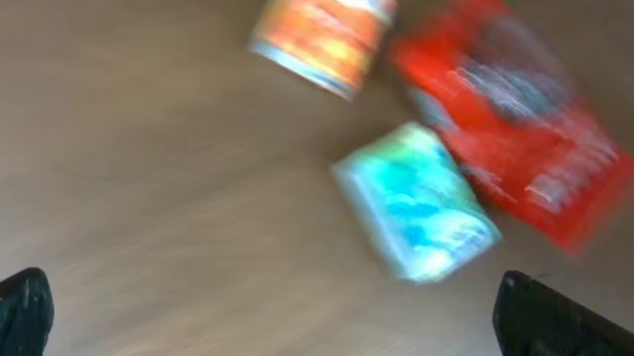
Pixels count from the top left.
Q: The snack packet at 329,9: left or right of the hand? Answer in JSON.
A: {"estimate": "right"}
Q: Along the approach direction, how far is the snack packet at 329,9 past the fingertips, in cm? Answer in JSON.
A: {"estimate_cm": 21.2}
